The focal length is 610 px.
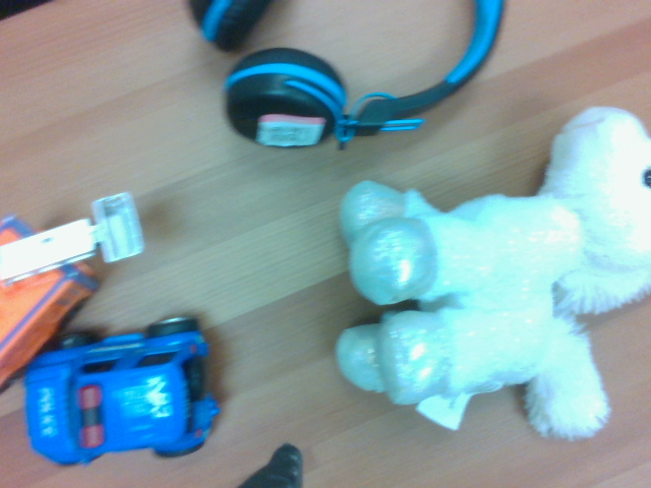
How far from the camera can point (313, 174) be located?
0.410 m

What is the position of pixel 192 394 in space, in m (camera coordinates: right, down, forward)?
(-0.076, 0.089, 0.353)

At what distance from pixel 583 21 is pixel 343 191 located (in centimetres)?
19.6

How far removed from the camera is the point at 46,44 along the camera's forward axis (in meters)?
0.402

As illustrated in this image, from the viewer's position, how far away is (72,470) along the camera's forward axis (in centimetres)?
39.1

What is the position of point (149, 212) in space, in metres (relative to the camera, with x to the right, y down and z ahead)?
(-0.115, -0.016, 0.401)

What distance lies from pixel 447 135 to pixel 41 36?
0.891 feet

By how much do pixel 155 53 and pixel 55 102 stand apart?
71mm

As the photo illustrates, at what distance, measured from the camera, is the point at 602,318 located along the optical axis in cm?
40.7

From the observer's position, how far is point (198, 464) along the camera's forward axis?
395 mm

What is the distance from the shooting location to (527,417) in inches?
15.77

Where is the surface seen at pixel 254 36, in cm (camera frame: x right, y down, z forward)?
(-4.7, -13.2, 40.5)

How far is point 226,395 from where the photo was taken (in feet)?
1.304

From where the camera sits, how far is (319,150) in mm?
409

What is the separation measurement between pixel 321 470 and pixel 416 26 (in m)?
0.296

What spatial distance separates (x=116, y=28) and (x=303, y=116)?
0.154 metres

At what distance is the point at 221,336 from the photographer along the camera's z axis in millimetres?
400

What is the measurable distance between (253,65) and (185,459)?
0.247 m
